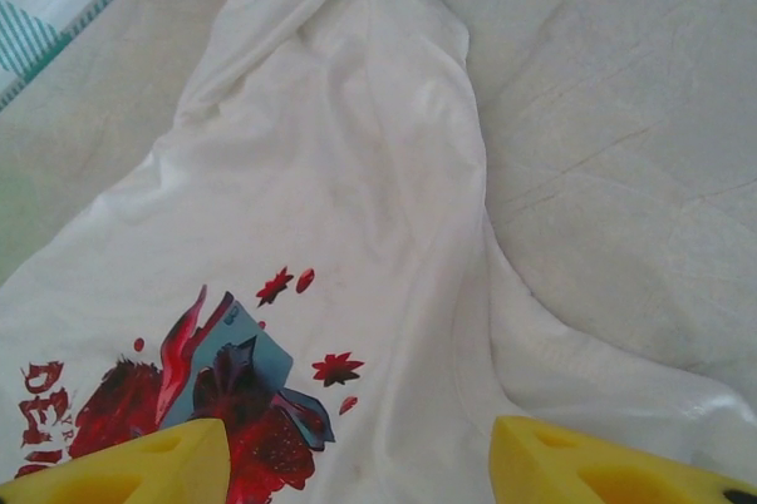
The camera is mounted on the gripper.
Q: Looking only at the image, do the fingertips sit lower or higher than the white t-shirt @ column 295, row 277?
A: lower
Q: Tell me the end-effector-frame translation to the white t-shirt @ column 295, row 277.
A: left by 0.031 m / down by 0.054 m / forward by 0.165 m
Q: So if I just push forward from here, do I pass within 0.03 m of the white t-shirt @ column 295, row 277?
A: no
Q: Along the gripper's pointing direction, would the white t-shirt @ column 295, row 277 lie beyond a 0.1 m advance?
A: yes
